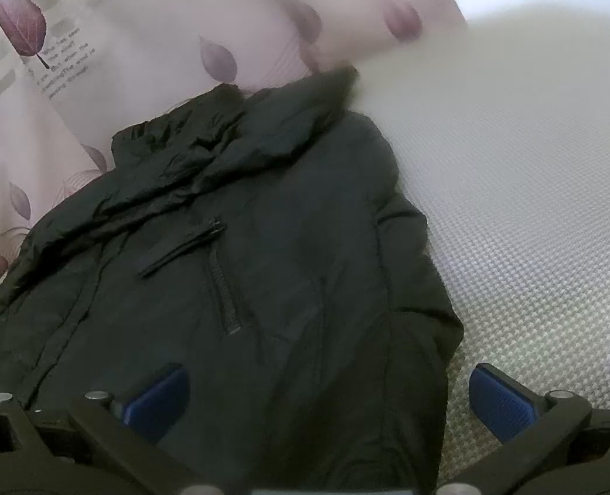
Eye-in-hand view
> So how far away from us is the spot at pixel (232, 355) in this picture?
19.1 cm
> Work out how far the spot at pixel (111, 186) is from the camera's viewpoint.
48.0 cm
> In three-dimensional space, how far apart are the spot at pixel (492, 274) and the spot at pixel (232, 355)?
12.3 cm
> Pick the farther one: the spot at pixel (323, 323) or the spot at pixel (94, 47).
The spot at pixel (94, 47)
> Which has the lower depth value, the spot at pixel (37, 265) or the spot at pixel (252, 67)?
The spot at pixel (37, 265)
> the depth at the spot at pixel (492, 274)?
18.3 cm
